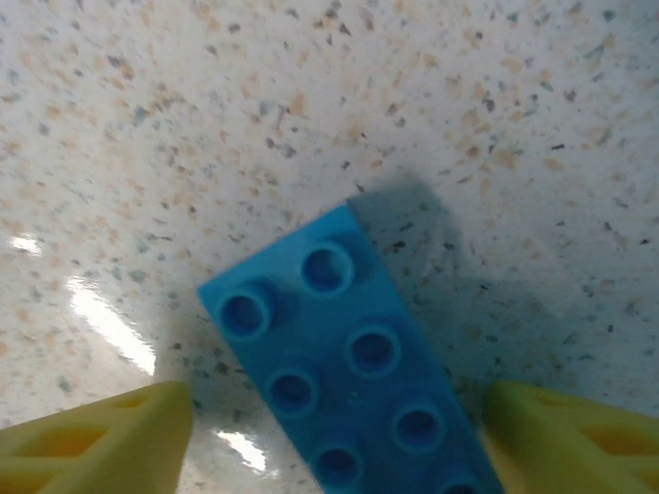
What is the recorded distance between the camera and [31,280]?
0.311 feet

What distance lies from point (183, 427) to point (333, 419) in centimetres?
3.7

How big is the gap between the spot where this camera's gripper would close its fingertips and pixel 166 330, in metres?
0.043

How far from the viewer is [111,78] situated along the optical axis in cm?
8.6

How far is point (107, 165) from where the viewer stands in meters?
0.089

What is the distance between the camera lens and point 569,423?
6.8 cm

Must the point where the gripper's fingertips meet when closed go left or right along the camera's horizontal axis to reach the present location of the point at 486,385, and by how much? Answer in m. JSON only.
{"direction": "right", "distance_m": 0.034}

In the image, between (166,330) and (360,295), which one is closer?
(360,295)

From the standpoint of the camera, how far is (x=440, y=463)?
0.074m

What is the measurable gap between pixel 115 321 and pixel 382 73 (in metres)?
0.082

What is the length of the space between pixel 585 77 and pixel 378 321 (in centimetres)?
6.4

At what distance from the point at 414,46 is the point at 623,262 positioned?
0.063m

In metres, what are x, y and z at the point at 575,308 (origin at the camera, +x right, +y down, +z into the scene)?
(0.053, 0.013, 0.088)

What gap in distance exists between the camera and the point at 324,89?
83mm

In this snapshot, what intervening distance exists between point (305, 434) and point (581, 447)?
45 millimetres

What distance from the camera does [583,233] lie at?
85 millimetres

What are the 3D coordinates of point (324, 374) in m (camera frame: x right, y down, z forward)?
(-0.001, 0.022, 0.073)

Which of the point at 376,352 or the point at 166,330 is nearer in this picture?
the point at 376,352

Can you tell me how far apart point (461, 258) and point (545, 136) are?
30 millimetres

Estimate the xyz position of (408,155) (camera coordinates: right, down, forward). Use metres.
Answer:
(0.016, -0.020, 0.084)

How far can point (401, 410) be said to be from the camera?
7.0 cm

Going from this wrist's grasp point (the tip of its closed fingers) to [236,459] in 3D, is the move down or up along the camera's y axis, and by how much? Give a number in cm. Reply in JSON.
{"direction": "down", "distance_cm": 1.7}

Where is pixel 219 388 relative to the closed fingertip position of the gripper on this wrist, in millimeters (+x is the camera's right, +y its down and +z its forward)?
(-28, -2, 3)

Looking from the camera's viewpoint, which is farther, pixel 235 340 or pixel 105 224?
pixel 105 224

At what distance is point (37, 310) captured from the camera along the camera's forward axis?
96mm
